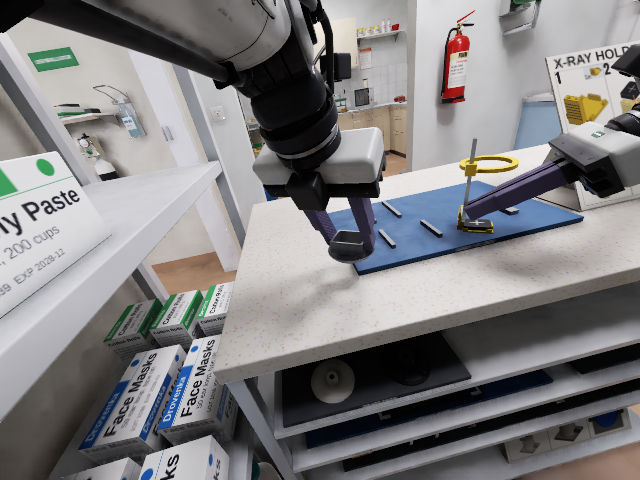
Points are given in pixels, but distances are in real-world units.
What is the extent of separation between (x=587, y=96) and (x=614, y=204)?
215 millimetres

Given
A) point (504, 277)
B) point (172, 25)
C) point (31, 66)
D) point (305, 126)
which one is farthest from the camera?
point (31, 66)

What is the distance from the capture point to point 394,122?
14.092 feet

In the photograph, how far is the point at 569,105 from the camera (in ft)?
1.521

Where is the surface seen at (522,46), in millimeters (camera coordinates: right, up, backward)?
(1504, 1437, -1798)

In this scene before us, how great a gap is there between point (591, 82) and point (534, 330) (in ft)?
1.620

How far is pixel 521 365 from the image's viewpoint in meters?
0.428

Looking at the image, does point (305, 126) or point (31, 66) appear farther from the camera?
point (31, 66)

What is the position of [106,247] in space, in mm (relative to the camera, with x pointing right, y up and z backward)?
(-212, -7, -240)

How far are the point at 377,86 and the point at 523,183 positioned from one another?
5.243 m

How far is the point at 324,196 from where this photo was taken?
0.236 m

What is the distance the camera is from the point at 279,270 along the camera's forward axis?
0.456 m

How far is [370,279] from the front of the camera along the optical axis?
39.4 cm

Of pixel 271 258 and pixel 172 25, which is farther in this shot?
pixel 271 258

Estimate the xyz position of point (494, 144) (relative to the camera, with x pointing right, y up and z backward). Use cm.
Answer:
(153.2, 83.9, -212.5)

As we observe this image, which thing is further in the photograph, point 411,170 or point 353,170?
point 411,170

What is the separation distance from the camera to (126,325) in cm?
58.6

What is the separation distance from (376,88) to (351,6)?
50.74 inches

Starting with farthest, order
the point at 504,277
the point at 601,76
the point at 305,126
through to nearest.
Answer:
the point at 601,76 → the point at 504,277 → the point at 305,126

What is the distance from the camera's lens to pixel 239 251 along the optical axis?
2.136 m

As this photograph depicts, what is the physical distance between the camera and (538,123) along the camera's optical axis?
191.1 centimetres

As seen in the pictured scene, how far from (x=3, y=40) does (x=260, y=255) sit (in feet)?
2.528

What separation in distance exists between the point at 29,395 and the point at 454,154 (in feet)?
8.558
